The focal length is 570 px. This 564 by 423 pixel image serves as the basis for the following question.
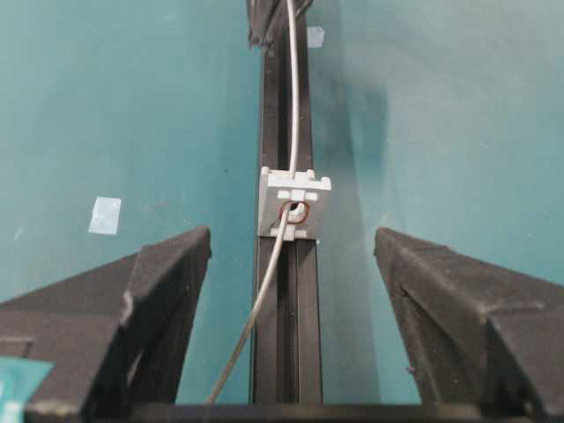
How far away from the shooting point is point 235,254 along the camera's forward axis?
229mm

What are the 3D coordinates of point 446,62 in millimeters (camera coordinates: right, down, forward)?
(95, -89, 323)

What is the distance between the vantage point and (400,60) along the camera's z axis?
0.318 m

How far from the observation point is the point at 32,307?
8.5 centimetres

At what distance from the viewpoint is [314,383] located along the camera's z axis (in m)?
0.162

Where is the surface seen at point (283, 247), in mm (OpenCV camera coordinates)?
(2, 9, 190)

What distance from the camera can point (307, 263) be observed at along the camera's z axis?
0.186 m

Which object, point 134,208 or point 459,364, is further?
point 134,208

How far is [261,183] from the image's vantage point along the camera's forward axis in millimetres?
191

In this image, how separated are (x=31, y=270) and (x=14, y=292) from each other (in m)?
0.010

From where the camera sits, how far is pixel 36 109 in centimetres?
26.2

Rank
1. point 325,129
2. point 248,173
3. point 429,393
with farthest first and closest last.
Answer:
point 325,129 > point 248,173 > point 429,393

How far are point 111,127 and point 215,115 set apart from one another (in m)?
0.048

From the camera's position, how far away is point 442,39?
335 millimetres

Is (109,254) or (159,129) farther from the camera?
(159,129)

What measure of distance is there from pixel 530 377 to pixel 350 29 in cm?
28.7

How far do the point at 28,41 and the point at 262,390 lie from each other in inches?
8.86

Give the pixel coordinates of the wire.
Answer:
[256, 308]
